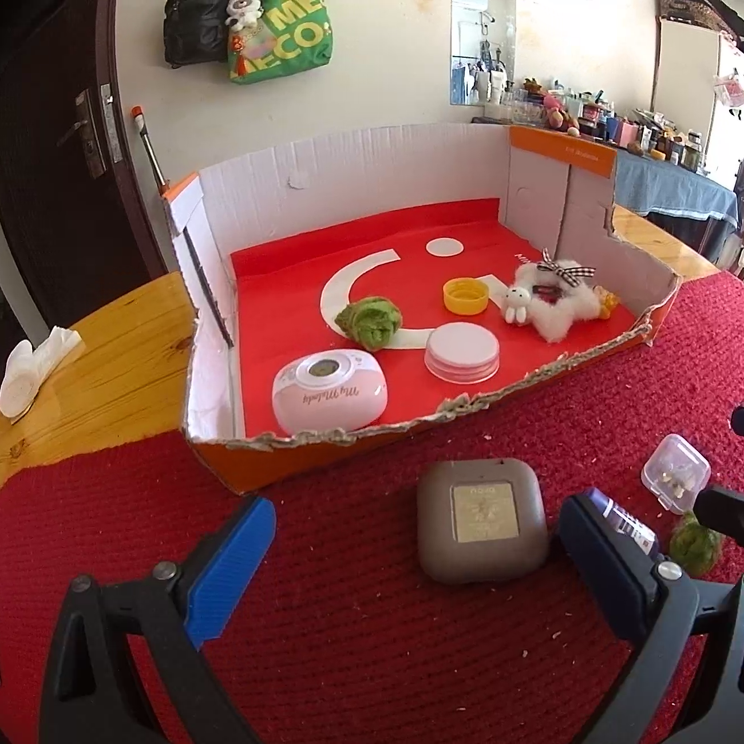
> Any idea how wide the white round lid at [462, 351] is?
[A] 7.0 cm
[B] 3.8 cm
B
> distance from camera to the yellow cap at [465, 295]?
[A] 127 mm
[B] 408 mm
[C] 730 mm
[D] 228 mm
D
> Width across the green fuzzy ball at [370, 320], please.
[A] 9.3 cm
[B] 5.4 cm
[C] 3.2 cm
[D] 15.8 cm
C
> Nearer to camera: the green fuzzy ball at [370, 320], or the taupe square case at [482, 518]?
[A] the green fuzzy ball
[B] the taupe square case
B
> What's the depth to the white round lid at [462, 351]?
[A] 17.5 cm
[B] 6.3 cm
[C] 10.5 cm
A
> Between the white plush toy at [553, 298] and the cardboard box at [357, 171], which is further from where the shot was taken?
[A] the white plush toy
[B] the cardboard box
B
